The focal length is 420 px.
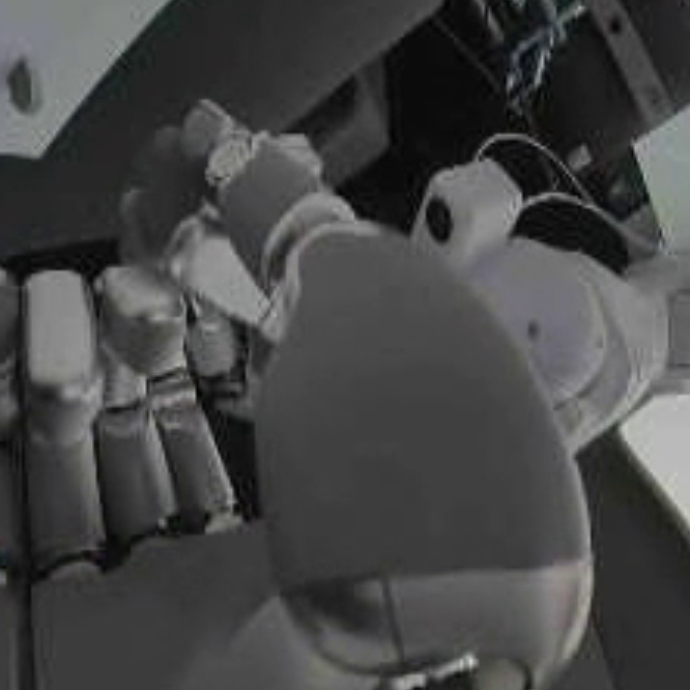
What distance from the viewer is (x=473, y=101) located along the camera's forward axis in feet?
9.00

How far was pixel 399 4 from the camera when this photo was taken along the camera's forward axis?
502 millimetres

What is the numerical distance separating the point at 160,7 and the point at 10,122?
0.390 ft

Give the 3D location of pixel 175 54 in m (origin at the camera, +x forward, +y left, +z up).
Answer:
(0.278, 0.127, 0.185)

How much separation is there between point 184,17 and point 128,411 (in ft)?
0.82

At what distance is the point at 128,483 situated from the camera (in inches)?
3.94

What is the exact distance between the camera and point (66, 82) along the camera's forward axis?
208 mm

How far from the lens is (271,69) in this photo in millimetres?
431

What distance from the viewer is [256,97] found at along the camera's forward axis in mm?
478

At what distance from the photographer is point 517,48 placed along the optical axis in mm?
1175

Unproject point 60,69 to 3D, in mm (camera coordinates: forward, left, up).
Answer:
(194, 171, 137)

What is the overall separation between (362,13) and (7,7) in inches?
16.70

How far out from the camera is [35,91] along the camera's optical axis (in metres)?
0.17

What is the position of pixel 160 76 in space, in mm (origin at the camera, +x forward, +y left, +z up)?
(291, 147, 178)

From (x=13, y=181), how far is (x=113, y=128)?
9.7 centimetres

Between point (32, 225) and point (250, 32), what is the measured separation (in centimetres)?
27.2

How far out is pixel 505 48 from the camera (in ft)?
4.13
